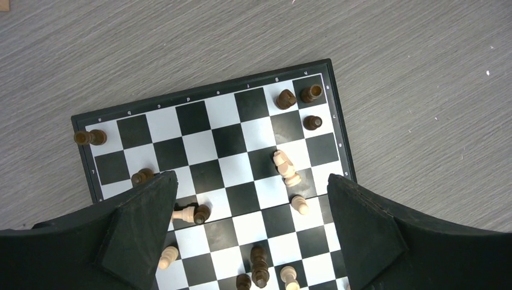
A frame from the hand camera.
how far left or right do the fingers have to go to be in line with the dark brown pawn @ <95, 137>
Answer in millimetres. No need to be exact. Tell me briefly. It comes to 156 mm to the left.
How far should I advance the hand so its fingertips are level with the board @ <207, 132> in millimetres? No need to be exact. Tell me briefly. Close to 106 mm.
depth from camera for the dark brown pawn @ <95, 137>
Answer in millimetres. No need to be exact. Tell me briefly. Looks like 257 mm.
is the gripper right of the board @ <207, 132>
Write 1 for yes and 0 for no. 1
